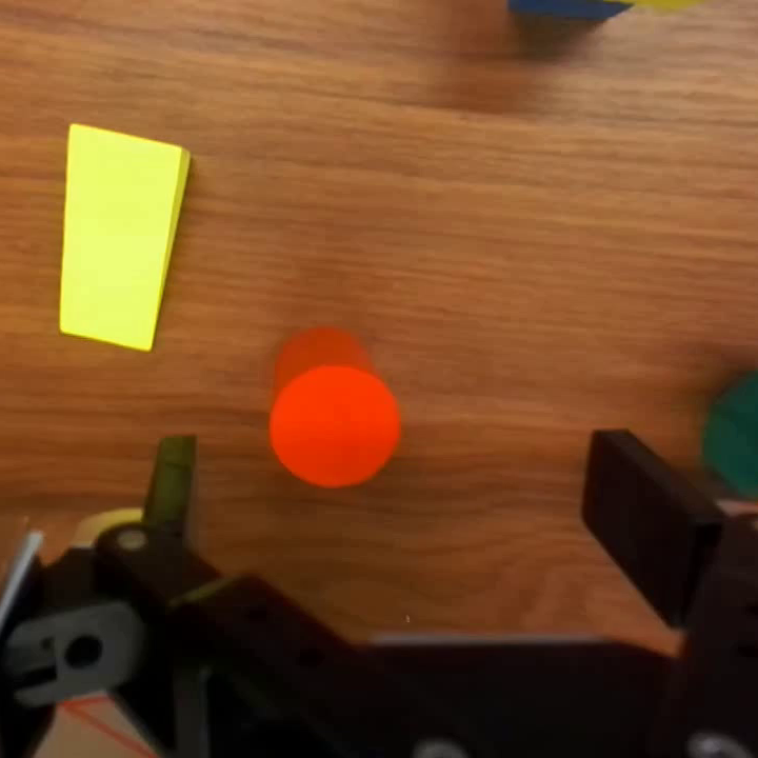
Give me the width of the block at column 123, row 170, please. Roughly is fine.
3 centimeters
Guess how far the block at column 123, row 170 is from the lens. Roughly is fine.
21 centimeters
